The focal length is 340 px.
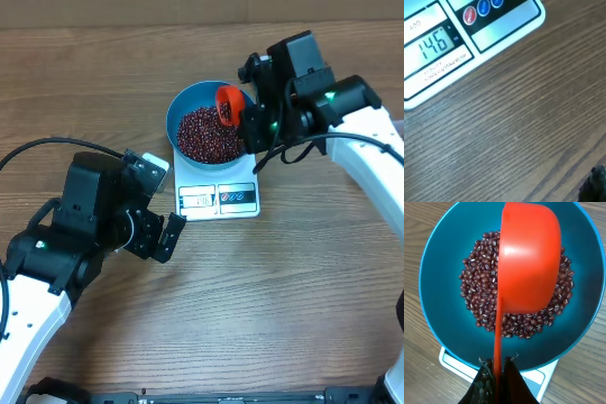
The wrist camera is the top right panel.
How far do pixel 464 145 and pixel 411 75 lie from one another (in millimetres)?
70

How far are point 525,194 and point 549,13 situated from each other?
0.158m

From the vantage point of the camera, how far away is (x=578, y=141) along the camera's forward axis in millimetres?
305

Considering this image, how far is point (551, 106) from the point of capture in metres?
0.301

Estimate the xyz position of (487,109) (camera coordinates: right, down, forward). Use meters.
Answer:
(-0.015, 0.007, 0.283)

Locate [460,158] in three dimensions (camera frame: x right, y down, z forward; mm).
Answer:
(-36, 45, 269)

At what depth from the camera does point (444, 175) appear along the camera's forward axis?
263 mm

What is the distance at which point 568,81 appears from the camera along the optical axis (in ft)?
1.018

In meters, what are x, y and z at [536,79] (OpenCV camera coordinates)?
(0.025, -0.019, 0.301)

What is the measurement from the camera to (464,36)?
267mm

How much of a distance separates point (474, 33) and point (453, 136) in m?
0.085

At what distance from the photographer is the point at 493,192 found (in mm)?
274

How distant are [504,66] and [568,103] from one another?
0.063 m

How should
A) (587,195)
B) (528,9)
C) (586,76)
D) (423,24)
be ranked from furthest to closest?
(586,76), (528,9), (423,24), (587,195)

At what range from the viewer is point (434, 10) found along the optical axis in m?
0.258

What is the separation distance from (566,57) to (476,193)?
141mm

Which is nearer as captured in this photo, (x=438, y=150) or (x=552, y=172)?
(x=438, y=150)

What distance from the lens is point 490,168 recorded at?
0.906 ft

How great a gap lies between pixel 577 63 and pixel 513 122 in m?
0.081

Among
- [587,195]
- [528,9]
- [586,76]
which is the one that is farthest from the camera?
[586,76]

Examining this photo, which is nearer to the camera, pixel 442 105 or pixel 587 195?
pixel 587 195

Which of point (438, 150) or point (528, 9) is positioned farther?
point (528, 9)

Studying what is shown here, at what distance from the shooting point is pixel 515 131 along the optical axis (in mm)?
288
